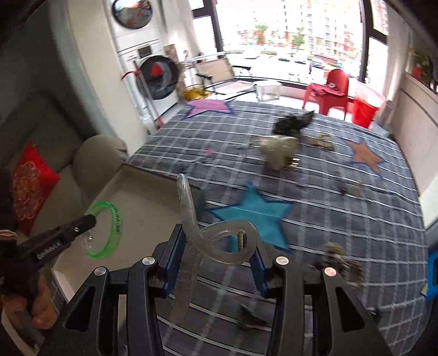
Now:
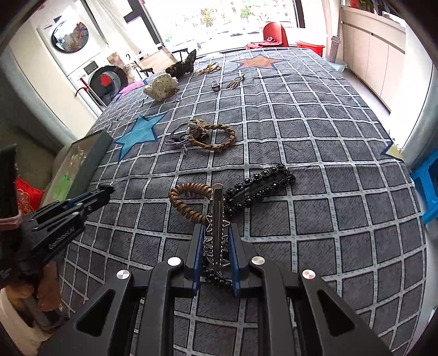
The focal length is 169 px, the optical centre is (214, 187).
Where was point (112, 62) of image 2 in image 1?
[167, 53]
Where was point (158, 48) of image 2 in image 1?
[218, 56]
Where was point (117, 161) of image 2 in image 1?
hidden
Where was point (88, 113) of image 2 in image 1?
[130, 101]
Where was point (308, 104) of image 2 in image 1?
[401, 243]
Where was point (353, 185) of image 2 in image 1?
out of view
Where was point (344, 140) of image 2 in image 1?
[408, 284]
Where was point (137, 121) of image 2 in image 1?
[246, 191]
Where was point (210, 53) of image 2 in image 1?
[267, 79]
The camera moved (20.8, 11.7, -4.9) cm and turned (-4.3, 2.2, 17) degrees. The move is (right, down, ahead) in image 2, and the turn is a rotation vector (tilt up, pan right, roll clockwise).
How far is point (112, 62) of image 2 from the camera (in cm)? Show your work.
Match in image 1: (167, 53)
Lens distortion: too large to triangulate
Estimated depth: about 132.7 cm
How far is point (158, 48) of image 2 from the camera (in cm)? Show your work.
Match in image 1: (218, 56)
Lens distortion: too large to triangulate
Estimated depth: about 134.2 cm
